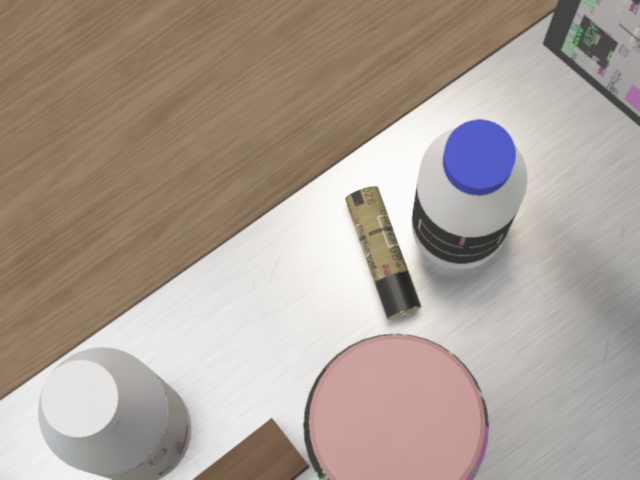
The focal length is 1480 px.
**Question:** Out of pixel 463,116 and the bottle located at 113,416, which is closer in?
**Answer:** The bottle located at 113,416.

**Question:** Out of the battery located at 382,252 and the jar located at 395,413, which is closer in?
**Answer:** The jar.

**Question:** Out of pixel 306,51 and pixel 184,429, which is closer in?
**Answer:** Pixel 184,429.

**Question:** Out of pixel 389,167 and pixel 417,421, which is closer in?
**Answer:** Pixel 417,421.

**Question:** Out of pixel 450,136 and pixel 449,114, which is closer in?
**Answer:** Pixel 450,136.

